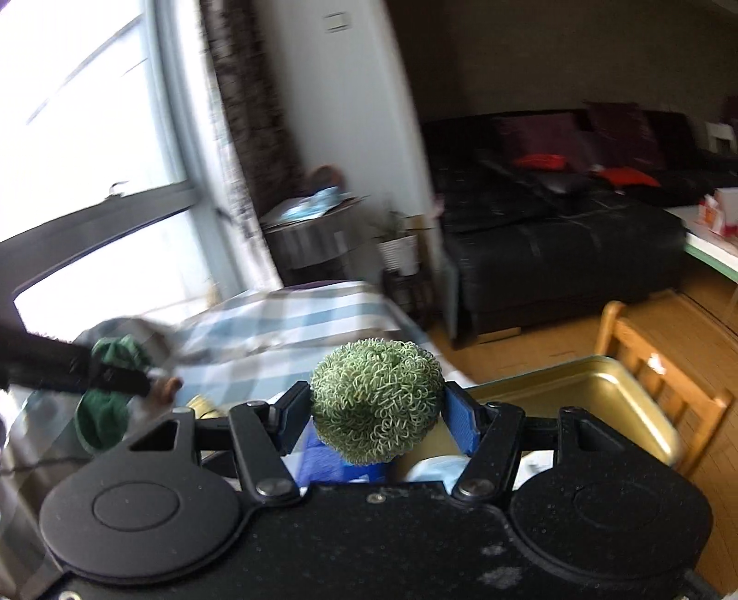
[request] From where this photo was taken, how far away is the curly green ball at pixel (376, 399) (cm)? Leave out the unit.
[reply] 11.5
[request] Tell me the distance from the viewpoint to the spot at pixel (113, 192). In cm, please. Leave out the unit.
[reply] 80.1
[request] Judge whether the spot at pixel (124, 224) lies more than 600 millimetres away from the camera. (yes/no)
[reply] Yes.
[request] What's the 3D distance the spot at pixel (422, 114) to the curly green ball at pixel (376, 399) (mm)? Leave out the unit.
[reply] 2421
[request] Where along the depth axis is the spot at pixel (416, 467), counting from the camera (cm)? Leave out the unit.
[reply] 29.1
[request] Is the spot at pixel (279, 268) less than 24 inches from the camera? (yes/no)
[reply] No.
